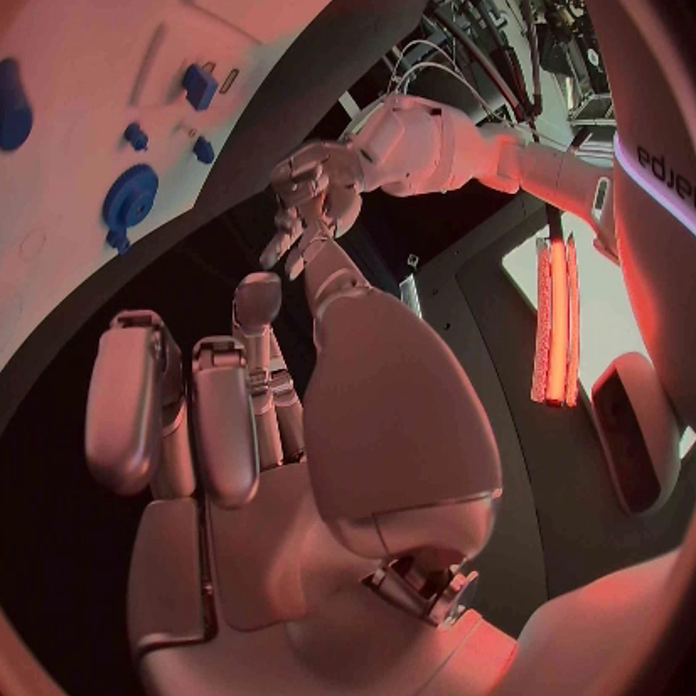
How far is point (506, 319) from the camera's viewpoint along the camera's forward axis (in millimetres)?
1684

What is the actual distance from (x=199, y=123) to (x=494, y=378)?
1.915 metres

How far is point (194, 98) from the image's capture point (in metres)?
0.094

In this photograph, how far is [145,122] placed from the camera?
8.9 cm

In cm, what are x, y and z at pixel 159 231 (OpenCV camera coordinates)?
(-27.4, -13.5, 23.8)

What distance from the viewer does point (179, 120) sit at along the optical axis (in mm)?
121

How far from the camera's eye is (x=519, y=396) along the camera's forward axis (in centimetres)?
131.4

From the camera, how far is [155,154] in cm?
12.5

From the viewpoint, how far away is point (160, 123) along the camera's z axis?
0.104 meters

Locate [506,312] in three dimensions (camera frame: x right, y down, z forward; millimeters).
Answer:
(1389, -223, 1714)

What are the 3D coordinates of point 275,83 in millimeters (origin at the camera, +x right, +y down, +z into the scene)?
(-85, -273, 200)

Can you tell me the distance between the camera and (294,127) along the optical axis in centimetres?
39.2

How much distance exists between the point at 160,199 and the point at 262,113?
0.178m

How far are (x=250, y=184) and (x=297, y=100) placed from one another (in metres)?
0.235

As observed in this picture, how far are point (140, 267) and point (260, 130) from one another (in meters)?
0.268

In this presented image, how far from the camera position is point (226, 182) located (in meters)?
0.338
